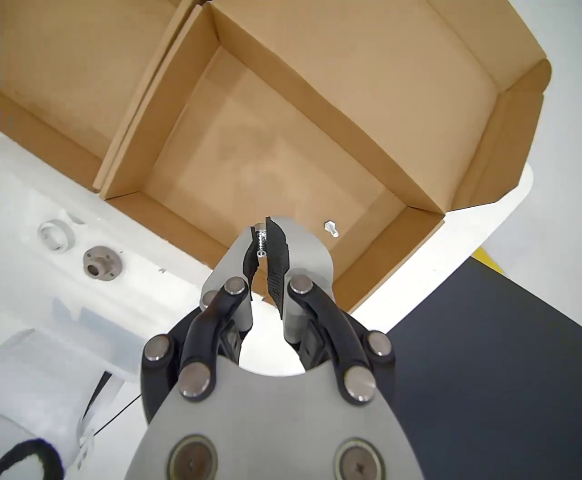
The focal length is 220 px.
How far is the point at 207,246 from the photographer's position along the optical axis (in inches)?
11.14

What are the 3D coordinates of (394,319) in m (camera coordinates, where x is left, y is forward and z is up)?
(-0.197, 0.361, -0.149)

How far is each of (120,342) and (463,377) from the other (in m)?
0.93

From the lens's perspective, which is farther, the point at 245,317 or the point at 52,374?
the point at 52,374

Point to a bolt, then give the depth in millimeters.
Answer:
(259, 239), 127 millimeters

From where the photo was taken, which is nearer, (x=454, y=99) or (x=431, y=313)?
(x=454, y=99)

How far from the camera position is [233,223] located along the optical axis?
30.4 centimetres

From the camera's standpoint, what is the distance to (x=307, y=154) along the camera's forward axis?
10.74 inches

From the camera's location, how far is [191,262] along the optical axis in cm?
25.1

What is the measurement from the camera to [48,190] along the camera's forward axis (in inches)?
11.41

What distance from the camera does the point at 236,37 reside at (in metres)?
0.20

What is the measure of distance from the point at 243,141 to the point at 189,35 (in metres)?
0.11

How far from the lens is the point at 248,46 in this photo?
0.20 m

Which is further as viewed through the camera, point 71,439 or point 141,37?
point 71,439

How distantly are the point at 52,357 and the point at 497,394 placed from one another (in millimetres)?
1048

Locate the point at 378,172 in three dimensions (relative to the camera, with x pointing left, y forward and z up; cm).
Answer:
(-12.2, 26.0, 7.4)

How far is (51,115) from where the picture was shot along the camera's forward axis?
255 mm

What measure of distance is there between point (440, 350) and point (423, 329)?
97mm
